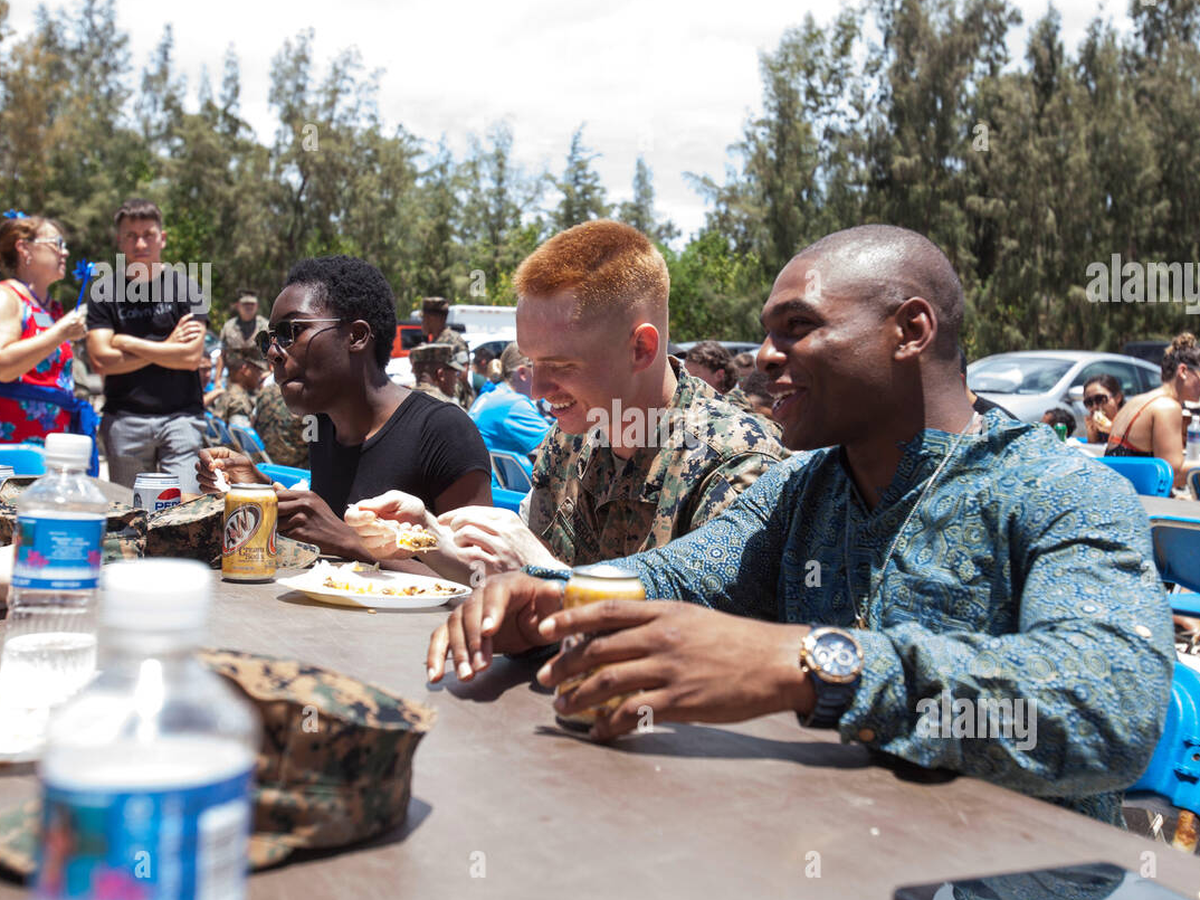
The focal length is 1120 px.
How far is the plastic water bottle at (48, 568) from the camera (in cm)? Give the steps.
Opposite edges: (72, 434), (46, 702)
Physical size ≈ 38.2 cm
Apparent size = √((72 - 46)² + (702 - 434)²) = 269 px
Distance from the camera = focal length · physical size / apparent size = 1120 · 38.2 / 269 = 159.0 cm
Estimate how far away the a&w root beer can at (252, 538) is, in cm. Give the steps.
Opposite edges: (250, 483), (250, 581)
Physical size ≈ 22.6 cm
Apparent size = 581 - 483 = 98 px
Distance from the camera = focal length · physical size / apparent size = 1120 · 22.6 / 98 = 258.3 cm
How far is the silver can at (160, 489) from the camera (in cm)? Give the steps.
Opposite edges: (132, 492), (181, 492)
Physical size ≈ 13.0 cm
Apparent size = 181 - 132 = 49 px
Distance from the camera = focal length · physical size / apparent size = 1120 · 13.0 / 49 = 297.1 cm
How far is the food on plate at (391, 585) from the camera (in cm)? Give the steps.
Opposite edges: (322, 582), (460, 591)
Physical size ≈ 29.8 cm
Apparent size = √((460 - 322)² + (591 - 582)²) = 138 px
Distance from the camera = focal length · physical size / apparent size = 1120 · 29.8 / 138 = 241.9 cm
